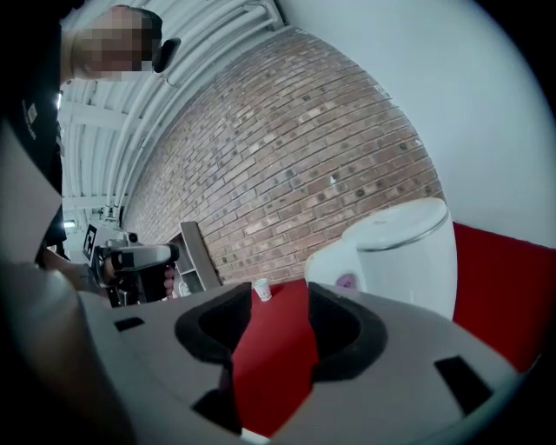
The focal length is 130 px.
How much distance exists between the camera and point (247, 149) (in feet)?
2.267

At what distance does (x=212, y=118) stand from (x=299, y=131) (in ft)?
2.258

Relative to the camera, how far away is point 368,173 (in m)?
0.501

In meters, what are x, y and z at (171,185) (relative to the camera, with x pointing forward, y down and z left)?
(0.985, -0.323, 0.964)

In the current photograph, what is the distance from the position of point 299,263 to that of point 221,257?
531mm

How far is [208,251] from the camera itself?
878 millimetres

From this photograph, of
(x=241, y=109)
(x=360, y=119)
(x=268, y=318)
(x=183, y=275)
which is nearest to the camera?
(x=268, y=318)

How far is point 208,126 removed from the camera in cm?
78.3

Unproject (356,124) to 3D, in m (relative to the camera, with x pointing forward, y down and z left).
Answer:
(0.486, -0.460, -0.379)

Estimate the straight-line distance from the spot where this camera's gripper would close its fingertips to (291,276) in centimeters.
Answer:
63.0

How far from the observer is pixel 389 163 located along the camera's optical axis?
18.10 inches

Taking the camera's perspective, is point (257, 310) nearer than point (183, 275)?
Yes

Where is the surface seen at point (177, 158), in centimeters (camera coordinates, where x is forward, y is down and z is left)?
(93.2, -55.2, 88.2)

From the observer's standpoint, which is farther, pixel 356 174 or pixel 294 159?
pixel 294 159

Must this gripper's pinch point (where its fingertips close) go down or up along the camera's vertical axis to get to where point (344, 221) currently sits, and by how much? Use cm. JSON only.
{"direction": "up", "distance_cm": 5.2}

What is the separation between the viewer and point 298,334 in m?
0.305

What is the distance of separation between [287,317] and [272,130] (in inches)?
33.91

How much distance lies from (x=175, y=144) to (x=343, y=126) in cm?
135.5

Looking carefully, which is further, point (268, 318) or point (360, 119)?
point (360, 119)

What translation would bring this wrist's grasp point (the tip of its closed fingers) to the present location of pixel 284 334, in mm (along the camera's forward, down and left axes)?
(216, 289, -29)

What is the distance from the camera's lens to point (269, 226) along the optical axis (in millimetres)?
691

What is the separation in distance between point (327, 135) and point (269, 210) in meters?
0.475

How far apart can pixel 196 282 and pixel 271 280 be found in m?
0.668

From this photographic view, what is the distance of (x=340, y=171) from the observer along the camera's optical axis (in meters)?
0.545

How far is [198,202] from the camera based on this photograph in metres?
0.866

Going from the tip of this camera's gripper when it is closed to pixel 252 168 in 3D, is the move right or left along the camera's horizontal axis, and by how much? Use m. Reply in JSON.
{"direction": "left", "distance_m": 0.132}

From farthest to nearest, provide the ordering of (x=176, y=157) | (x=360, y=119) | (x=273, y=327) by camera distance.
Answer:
(x=176, y=157) → (x=360, y=119) → (x=273, y=327)
